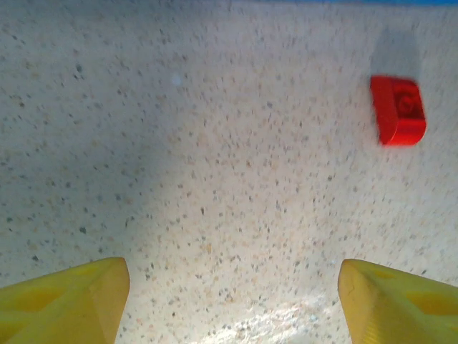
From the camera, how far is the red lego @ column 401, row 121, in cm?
22.1 cm
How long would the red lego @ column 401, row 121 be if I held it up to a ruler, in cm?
5.8 cm
